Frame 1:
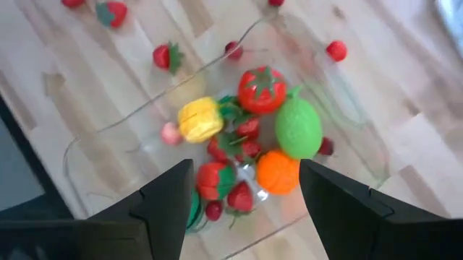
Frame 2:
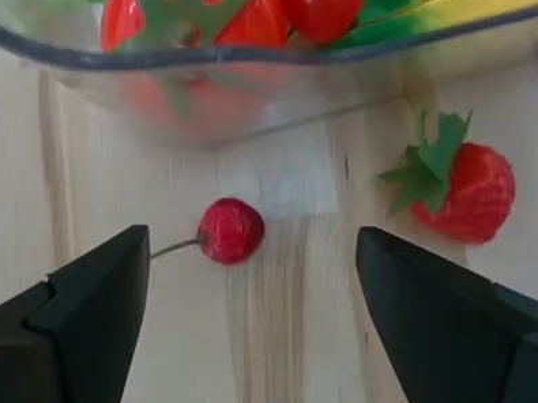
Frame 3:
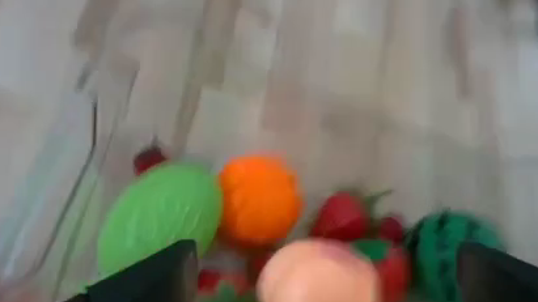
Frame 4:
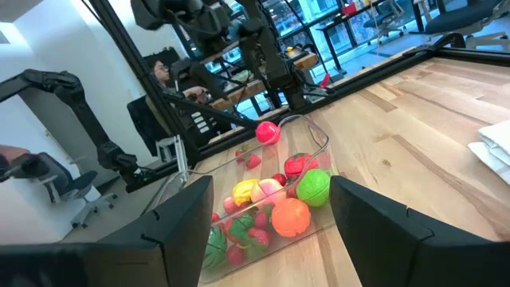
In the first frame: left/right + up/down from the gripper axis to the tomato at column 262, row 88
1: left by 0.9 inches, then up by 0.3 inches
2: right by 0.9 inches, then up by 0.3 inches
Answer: 2
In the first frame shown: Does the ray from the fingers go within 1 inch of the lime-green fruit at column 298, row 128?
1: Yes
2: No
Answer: 2
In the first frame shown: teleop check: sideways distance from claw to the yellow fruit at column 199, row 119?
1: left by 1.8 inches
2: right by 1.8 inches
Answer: 1
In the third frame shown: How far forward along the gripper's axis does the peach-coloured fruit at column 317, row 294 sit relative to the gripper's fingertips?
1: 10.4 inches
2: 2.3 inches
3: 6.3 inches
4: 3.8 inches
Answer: 2
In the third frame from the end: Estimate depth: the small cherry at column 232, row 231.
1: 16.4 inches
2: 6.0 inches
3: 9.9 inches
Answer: 2
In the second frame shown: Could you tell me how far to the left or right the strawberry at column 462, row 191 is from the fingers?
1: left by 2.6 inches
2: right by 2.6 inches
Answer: 2
